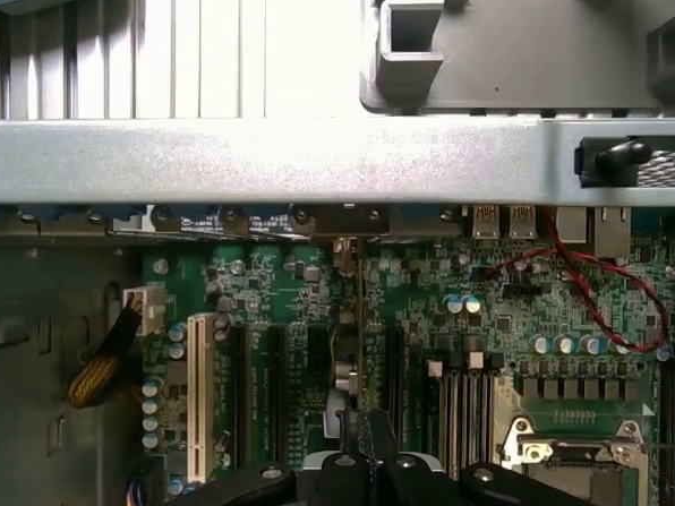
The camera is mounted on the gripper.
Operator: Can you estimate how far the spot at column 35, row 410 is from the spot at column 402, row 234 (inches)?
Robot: approx. 6.1 inches
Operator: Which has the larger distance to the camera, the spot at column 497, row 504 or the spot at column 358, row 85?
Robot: the spot at column 358, row 85
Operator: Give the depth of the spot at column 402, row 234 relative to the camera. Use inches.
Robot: approx. 5.1 inches
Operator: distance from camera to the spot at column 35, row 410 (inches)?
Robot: approx. 6.6 inches
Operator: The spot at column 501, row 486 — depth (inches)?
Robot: approx. 3.7 inches
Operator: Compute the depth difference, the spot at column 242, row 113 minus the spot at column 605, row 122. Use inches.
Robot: approx. 6.5 inches
